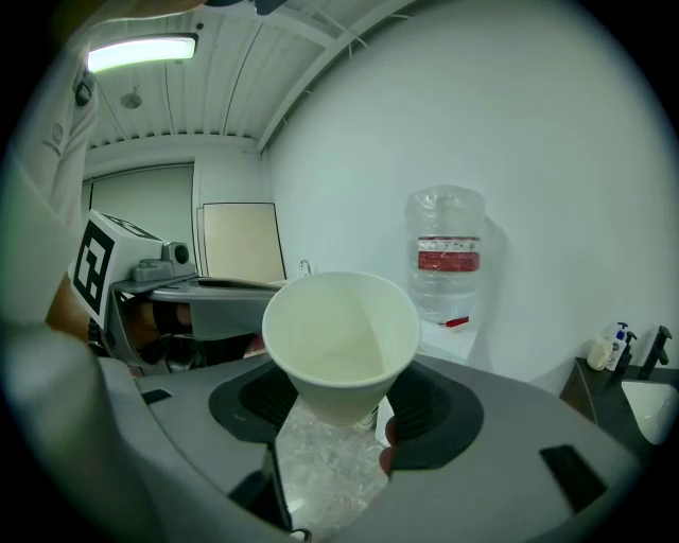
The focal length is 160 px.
Q1. Tell which is farther away: pixel column 238, row 139 or pixel column 381, row 295.
A1. pixel column 238, row 139

Q2. Which is farther away in this picture, the cup @ column 342, row 343 or pixel column 246, row 247?
A2. pixel column 246, row 247

Q3. How much more remote from the camera is pixel column 318, row 153 than pixel column 341, row 318 (centimetres)? Roughly is fine. Say it as you would aloud.
A3. one hundred one centimetres

